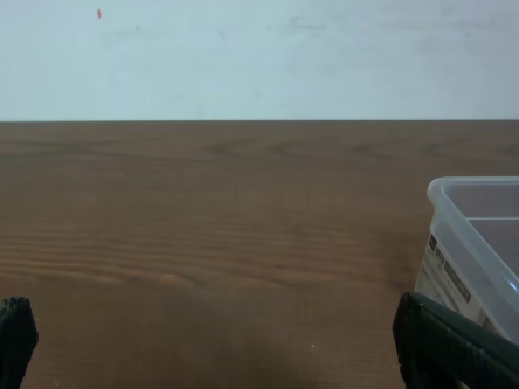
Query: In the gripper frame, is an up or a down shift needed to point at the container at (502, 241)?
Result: down
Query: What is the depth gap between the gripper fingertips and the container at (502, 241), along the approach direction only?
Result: about 171 millimetres
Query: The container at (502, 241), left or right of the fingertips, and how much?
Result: right 230 millimetres
